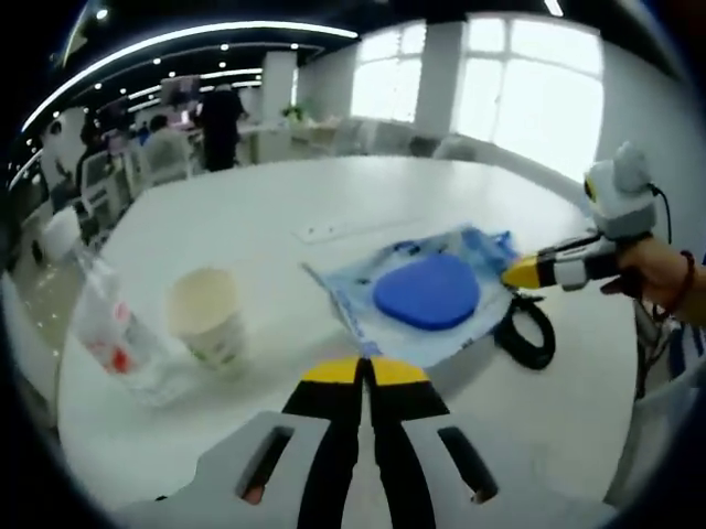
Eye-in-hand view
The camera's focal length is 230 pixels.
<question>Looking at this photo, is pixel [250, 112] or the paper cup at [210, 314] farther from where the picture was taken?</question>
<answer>pixel [250, 112]</answer>
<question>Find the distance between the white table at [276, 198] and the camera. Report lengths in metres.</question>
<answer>0.499 m</answer>
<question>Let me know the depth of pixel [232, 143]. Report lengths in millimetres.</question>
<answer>1957 mm</answer>
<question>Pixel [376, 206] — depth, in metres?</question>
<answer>0.510 m</answer>
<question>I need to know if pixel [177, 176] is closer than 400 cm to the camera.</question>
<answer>yes</answer>
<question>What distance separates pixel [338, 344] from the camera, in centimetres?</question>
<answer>21.6 cm</answer>
